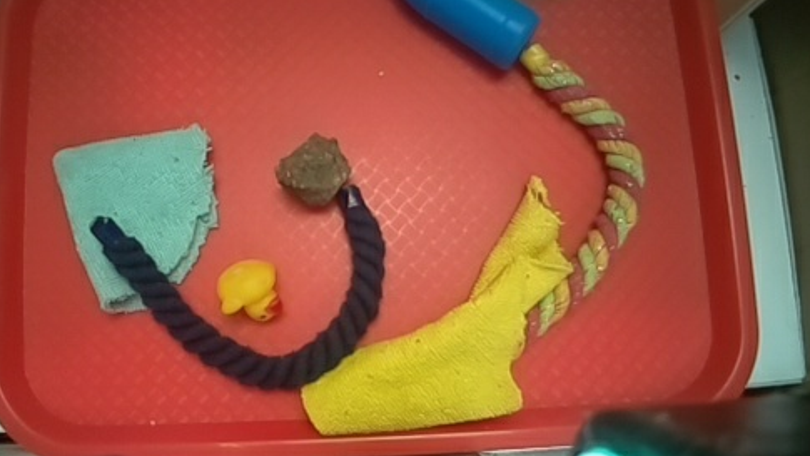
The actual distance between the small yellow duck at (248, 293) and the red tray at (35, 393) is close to 0.13 metres.
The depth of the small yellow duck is 0.29 metres.
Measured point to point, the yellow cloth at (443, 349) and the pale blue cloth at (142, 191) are 0.18 metres apart.
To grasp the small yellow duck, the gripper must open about 0.03 metres.
